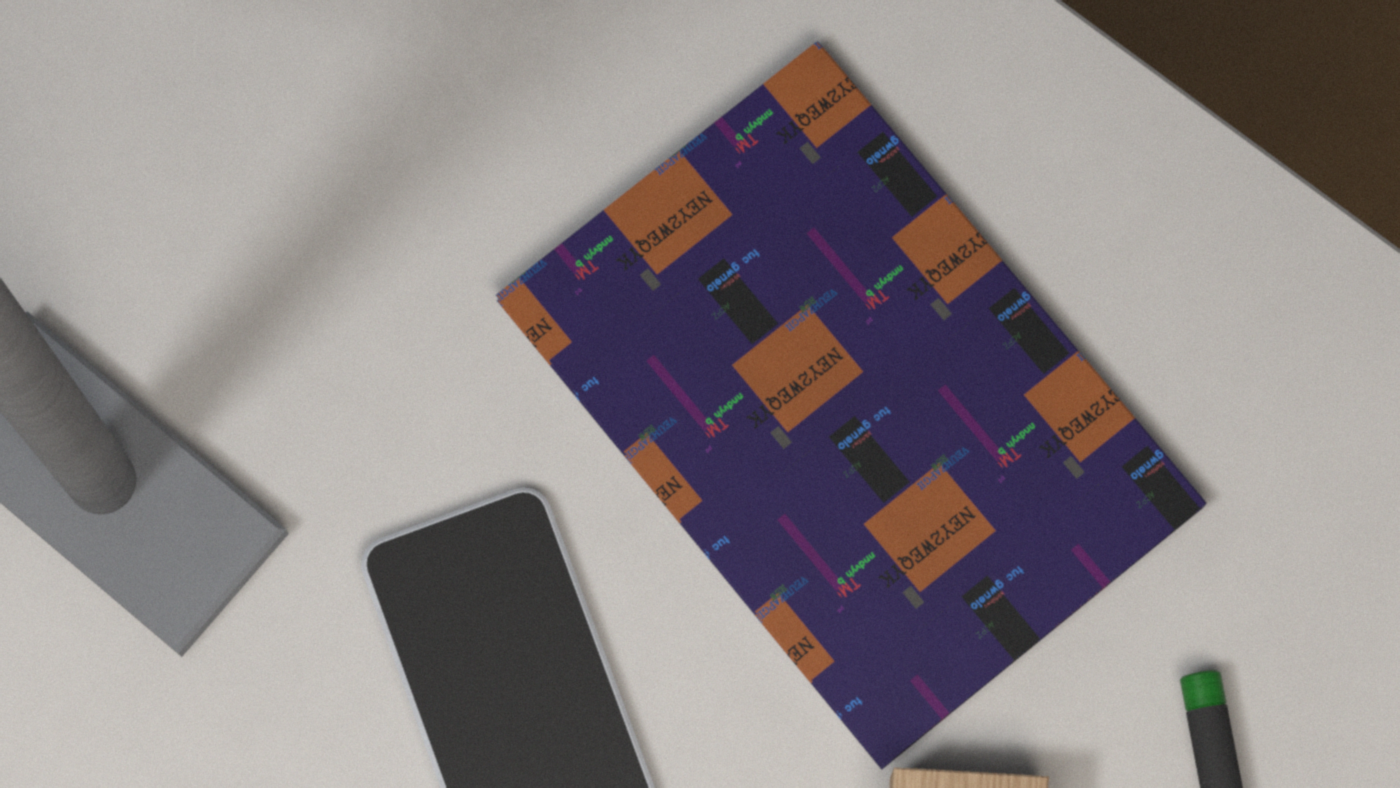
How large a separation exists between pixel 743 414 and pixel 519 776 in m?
0.156

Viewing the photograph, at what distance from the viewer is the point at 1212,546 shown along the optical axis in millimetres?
1718

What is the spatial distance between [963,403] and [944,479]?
29mm

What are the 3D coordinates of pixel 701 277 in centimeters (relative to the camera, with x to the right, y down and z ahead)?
(0.1, -4.3, 172.5)

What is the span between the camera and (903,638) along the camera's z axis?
5.578 ft

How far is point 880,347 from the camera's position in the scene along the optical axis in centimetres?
172.0

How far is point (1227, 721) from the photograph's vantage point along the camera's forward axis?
1.693m

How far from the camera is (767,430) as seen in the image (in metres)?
1.714

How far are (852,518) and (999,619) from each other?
0.065 metres

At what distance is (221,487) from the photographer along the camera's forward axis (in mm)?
1706

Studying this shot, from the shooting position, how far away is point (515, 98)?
68.84 inches

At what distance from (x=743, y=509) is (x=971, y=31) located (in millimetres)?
203

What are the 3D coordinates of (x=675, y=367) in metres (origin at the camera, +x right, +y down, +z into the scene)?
(-0.009, -0.010, 1.718)

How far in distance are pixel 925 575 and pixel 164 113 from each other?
33.4 cm

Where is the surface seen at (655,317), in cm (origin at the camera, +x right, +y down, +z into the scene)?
(-1.6, -2.8, 172.2)

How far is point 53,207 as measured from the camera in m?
1.741

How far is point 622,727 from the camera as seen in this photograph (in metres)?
1.697

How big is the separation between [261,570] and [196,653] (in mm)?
39
